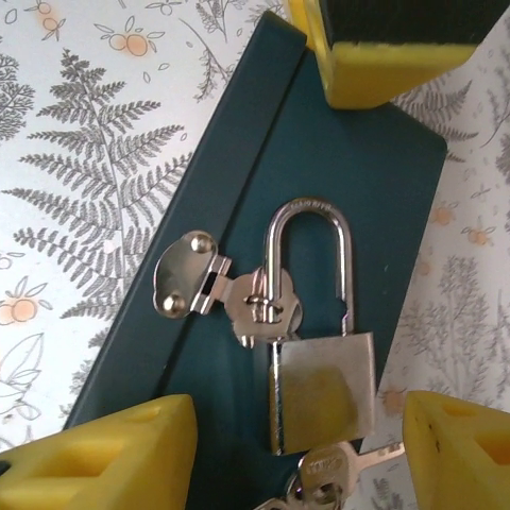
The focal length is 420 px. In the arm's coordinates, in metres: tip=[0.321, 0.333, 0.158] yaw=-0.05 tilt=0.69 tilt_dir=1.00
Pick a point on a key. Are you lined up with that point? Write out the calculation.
Key: pixel (324, 477)
Going straight down, the gripper lands at: (283, 404)
Offset right in the image ≈ 0.014 m
Offset up in the image ≈ -0.021 m
Image right, in the arm's axes = (cos(yaw), sin(yaw)) = (cos(-0.05), sin(-0.05)) = (0.999, -0.050)
Image up, in the arm's axes = (-sin(yaw), cos(yaw)) = (0.050, 0.999)
Move = offset right × image right + offset up × image up = 0.014 × (0.999, -0.050) + (-0.021) × (0.050, 0.999) = (0.013, -0.022) m
New position = tip + move = (0.321, 0.333) + (0.013, -0.022) = (0.334, 0.311) m
Distance to move = √(0.013² + (-0.022)²) = 0.026 m
Lined up (within 0.02 m)? 0.026 ≥ 0.02, so no
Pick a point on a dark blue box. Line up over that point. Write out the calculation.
Dark blue box: pixel (377, 211)
Going straight down, the gripper lands at: (283, 404)
Offset right in the image ≈ 0.035 m
Offset up in the image ≈ 0.054 m
Image right, in the arm's axes = (cos(yaw), sin(yaw)) = (cos(-0.05), sin(-0.05)) = (0.999, -0.050)
Image up, in the arm's axes = (-sin(yaw), cos(yaw)) = (0.050, 0.999)
Move = offset right × image right + offset up × image up = 0.035 × (0.999, -0.050) + 0.054 × (0.050, 0.999) = (0.038, 0.052) m
New position = tip + move = (0.321, 0.333) + (0.038, 0.052) = (0.359, 0.385) m
Distance to move = √(0.038² + 0.052²) = 0.064 m
Lined up before moving (within 0.02 m)? 0.064 ≥ 0.02, so no
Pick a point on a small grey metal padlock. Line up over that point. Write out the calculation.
Small grey metal padlock: pixel (320, 387)
Going straight down, the gripper lands at: (283, 404)
Offset right in the image ≈ 0.010 m
Offset up in the image ≈ 0.003 m
Image right, in the arm's axes = (cos(yaw), sin(yaw)) = (cos(-0.05), sin(-0.05)) = (0.999, -0.050)
Image up, in the arm's axes = (-sin(yaw), cos(yaw)) = (0.050, 0.999)
Move = offset right × image right + offset up × image up = 0.010 × (0.999, -0.050) + 0.003 × (0.050, 0.999) = (0.010, 0.002) m
New position = tip + move = (0.321, 0.333) + (0.010, 0.002) = (0.331, 0.335) m
Distance to move = √(0.010² + 0.002²) = 0.010 m
Lined up before moving (within 0.02 m)? 0.010 < 0.02, so yes
